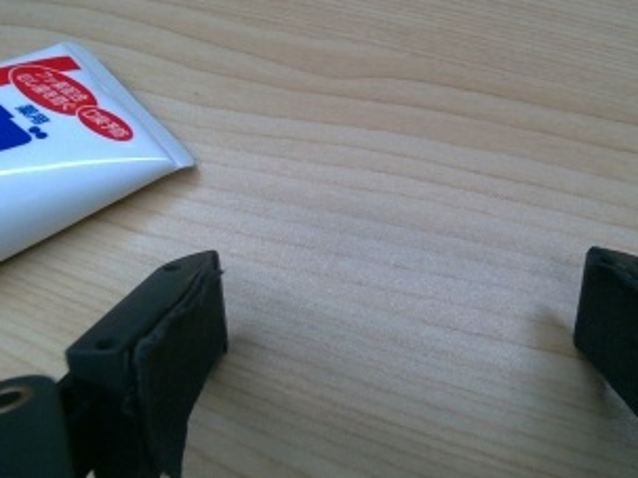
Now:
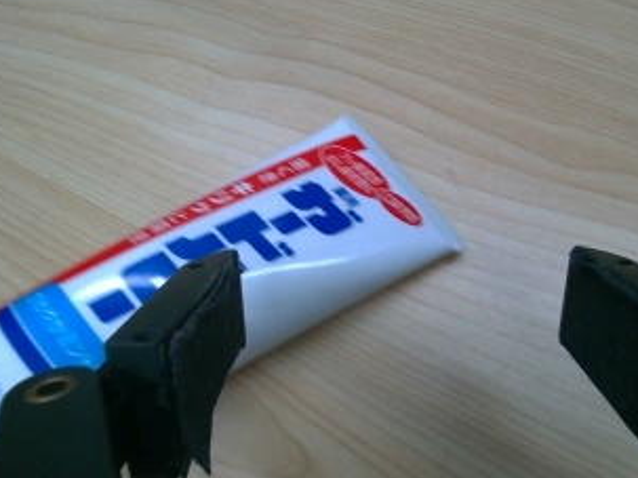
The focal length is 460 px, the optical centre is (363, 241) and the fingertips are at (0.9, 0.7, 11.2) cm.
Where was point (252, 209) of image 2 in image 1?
out of view
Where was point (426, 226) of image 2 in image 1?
[138, 141]
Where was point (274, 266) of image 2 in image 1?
out of view
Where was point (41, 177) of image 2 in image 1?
out of view
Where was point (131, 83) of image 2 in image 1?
out of view
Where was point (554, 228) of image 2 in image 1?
[308, 138]
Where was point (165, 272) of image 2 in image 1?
out of view
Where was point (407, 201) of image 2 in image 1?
[117, 116]
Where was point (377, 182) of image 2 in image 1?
[82, 99]
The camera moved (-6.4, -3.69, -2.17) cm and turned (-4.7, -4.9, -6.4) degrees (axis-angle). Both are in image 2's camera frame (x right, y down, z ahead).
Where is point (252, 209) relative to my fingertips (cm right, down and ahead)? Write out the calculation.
Same point in image 1: out of view, so can't triangulate
Depth by eye ~ 13.2 cm
Right of the camera = (x - centre x) * depth / focal length = (252 - 363) * 13.2 / 460 = -3.2 cm
Down from the camera = (y - centre y) * depth / focal length = (209 - 241) * 13.2 / 460 = -0.9 cm
Offset = (right, down, depth) - fingertips = (-3.2, -0.9, 13.2) - (0.9, 0.7, 11.2) = (-4.1, -1.6, 2.0) cm
Would closing now pinch that exact spot? no
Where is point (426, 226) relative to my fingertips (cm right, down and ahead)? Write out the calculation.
Same point in image 1: (138, 141)
Lens distortion: small
Without the rotation = (138, 141) rotated by (4.7, 4.9, 6.4) degrees = (195, 83)
Disparity in x = 195 - 426 = -231 px
Pixels from centre = 195 - 363 = -168 px
Depth = (focal length * move right - pixels from centre * move ahead) / disparity = (460 * (-6.4) - (-168) * (-2.17)) / (-231) = (-2944 - 364.56) / (-231) = -3308.56 / (-231) = 14.3 cm
Right of the camera = (x - centre x) * depth / focal length = (426 - 363) * 14.3 / 460 = 2.0 cm
Down from the camera = (y - centre y) * depth / focal length = (226 - 241) * 14.3 / 460 = -0.5 cm
Offset = (right, down, depth) - fingertips = (2.0, -0.5, 14.3) - (0.9, 0.7, 11.2) = (1.1, -1.2, 3.1) cm
Would closing now pinch that exact spot? no
